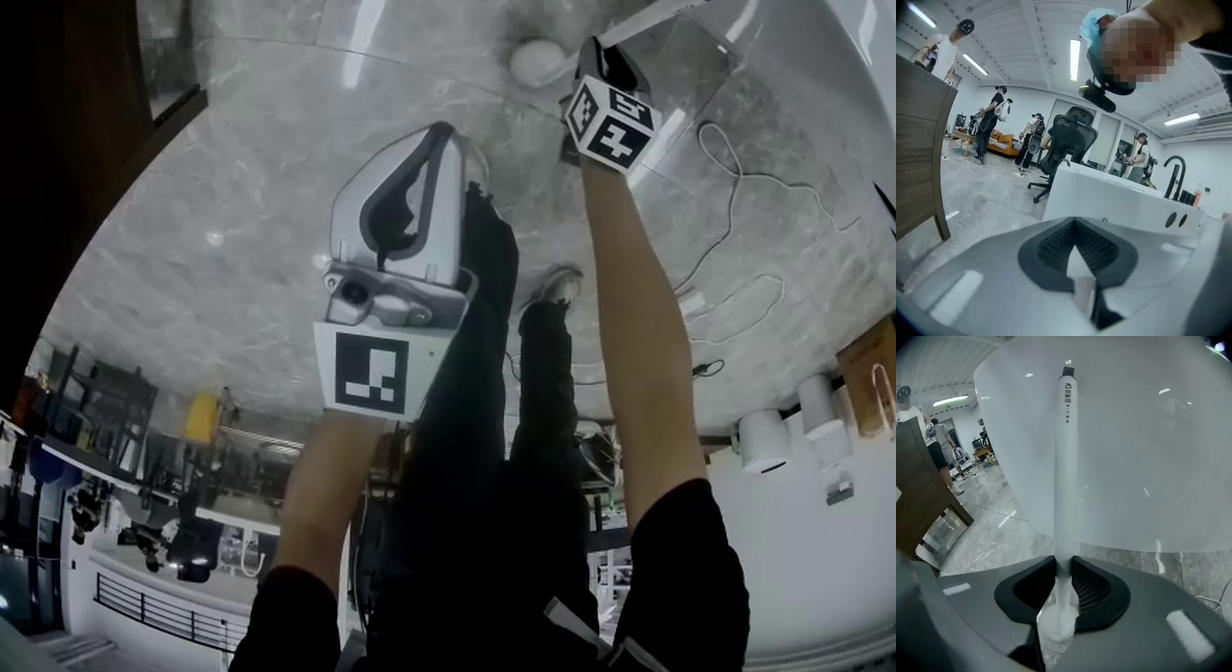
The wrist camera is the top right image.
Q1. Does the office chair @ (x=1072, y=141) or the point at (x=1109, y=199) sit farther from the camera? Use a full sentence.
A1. Looking at the office chair @ (x=1072, y=141) and the point at (x=1109, y=199), the one further back is the office chair @ (x=1072, y=141).

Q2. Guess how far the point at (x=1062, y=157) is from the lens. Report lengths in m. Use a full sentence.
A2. The point at (x=1062, y=157) has a depth from the camera of 1.07 metres.

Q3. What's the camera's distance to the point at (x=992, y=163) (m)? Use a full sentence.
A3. The image puts the point at (x=992, y=163) at a depth of 1.93 metres.

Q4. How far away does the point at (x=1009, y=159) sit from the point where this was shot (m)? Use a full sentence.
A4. In this image, the depth of the point at (x=1009, y=159) is roughly 2.85 metres.

